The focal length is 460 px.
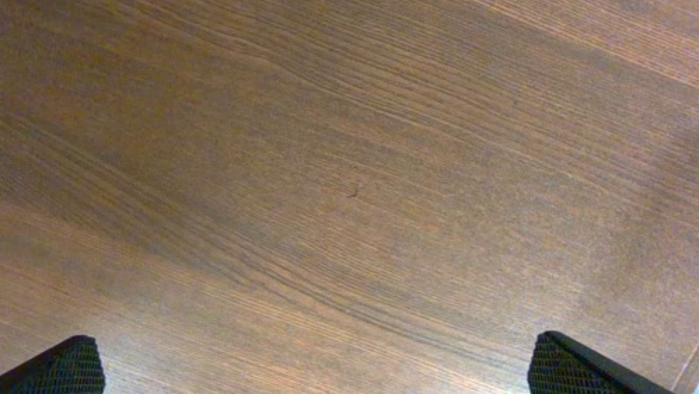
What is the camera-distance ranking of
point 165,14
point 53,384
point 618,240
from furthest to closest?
point 618,240
point 165,14
point 53,384

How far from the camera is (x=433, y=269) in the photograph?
1.224 ft

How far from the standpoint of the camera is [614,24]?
37.4 centimetres

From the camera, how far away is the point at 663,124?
379 mm

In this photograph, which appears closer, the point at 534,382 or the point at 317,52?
the point at 534,382

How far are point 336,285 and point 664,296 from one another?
0.266 m

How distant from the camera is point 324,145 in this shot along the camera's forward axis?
0.366 meters

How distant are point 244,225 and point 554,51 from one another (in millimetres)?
284

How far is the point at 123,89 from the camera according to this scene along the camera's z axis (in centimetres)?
35.6

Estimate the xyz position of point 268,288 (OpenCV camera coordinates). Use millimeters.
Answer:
(-67, 74, 367)

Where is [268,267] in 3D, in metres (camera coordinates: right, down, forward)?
(-0.067, 0.057, 0.366)

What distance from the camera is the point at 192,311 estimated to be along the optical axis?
364mm

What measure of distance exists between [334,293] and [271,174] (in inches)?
4.29

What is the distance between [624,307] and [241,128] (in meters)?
0.342

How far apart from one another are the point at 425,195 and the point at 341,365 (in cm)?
15.4

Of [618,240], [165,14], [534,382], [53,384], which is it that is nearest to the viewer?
[53,384]

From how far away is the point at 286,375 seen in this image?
0.370 metres

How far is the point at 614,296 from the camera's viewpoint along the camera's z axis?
0.381m

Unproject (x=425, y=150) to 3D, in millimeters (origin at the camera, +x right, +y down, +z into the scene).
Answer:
(60, -37, 370)

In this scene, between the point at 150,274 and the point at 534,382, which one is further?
the point at 150,274

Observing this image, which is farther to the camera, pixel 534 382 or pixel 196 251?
pixel 196 251

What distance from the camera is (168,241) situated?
362 mm

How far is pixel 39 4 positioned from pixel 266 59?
0.191m
